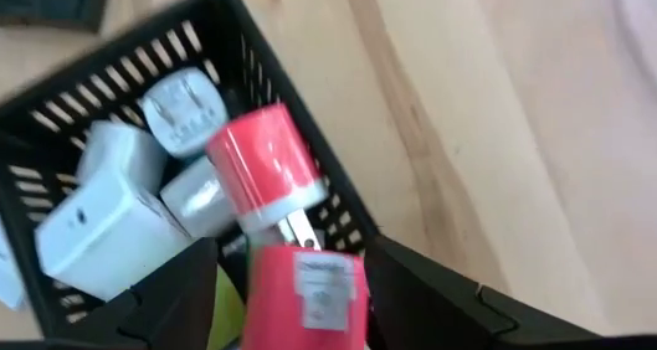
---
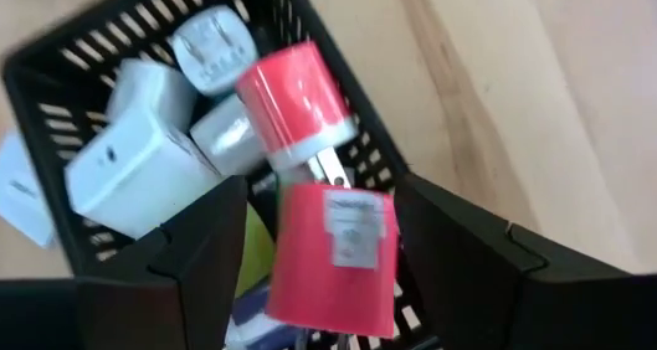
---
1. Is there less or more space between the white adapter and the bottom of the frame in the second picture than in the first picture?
More
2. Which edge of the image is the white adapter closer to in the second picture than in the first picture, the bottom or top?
Top
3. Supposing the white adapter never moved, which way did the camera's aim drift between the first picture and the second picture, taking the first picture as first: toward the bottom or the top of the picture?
The bottom
